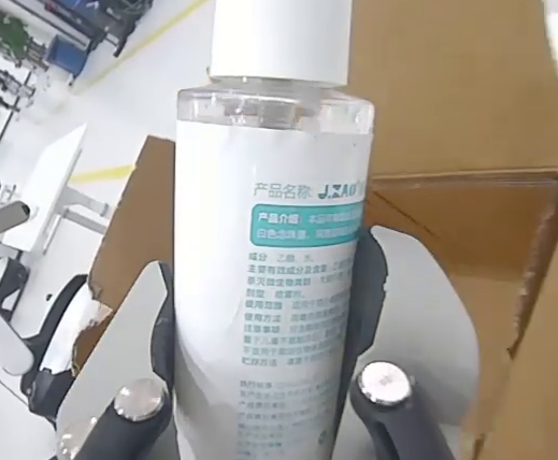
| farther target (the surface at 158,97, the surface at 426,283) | the surface at 158,97 |
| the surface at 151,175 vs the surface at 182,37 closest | the surface at 151,175 |
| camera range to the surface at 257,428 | 10.5 centimetres |
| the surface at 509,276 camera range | 44.0 centimetres |
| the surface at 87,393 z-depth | 9.0 centimetres |
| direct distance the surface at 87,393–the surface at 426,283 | 6.7 centimetres |
